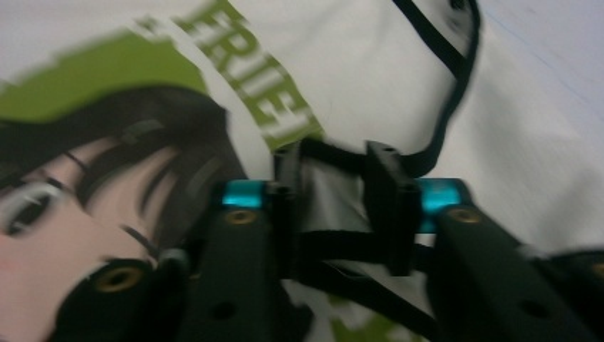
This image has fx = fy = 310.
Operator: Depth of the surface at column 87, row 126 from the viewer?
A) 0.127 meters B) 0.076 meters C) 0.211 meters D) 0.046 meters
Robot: A)
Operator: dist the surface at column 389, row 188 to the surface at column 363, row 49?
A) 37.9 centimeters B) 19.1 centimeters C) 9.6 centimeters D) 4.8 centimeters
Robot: C)
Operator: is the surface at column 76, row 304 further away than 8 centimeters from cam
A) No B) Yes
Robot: A)
